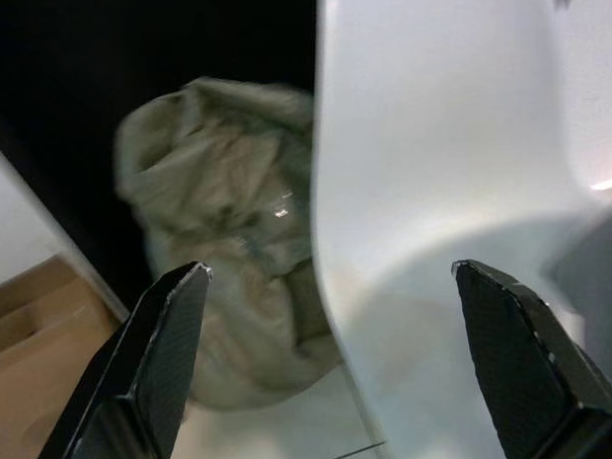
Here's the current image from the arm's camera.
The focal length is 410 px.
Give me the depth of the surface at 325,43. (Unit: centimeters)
Depth: 44.1 cm.
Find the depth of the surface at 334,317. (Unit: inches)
I'd estimate 20.1 in.
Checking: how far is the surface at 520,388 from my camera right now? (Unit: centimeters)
Roughly 7.9 cm from the viewpoint.
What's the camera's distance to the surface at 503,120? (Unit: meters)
0.545 m from the camera.
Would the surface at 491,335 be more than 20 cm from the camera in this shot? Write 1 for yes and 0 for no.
0
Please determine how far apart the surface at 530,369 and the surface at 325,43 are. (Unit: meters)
approx 0.429 m
